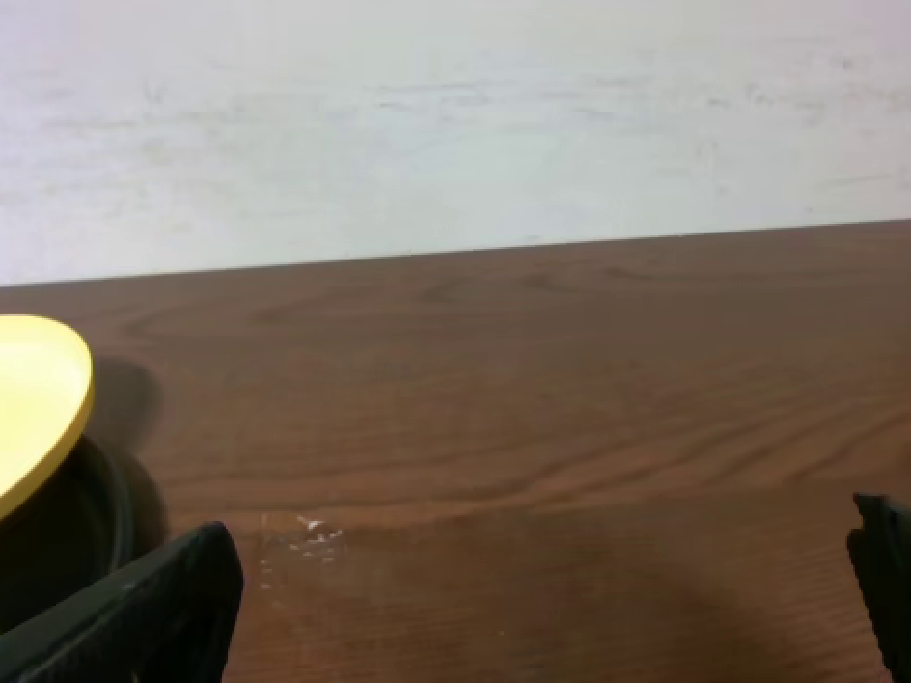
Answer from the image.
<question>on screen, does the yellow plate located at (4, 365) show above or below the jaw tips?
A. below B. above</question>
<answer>B.</answer>
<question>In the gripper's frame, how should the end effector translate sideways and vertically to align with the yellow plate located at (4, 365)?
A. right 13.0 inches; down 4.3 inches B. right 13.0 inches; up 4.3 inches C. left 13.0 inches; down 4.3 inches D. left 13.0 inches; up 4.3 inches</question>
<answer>C.</answer>
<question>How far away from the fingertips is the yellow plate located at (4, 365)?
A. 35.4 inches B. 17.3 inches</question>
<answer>B.</answer>
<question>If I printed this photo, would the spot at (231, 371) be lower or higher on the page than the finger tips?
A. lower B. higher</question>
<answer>B.</answer>
